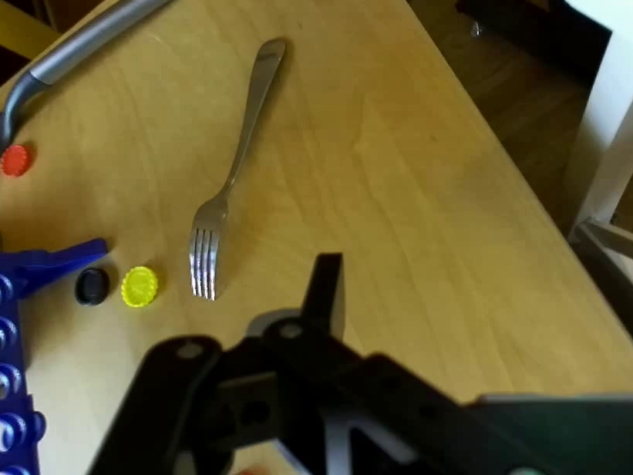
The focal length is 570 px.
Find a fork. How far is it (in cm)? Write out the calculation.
Location: (237, 159)
Endpoints: (194, 295), (265, 42)
Apparent span = √((265 − 194)² + (295 − 42)²) = 263 px
Actual span ≈ 20.9 cm
Depth = focal length × actual span / apparent span = 570 × 20.9 / 263 = 45.3 cm
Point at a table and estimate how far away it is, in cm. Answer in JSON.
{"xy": [359, 143], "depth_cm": 41.3}
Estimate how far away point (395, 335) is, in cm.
37.1
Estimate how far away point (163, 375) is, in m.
0.10
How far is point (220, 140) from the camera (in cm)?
46.1
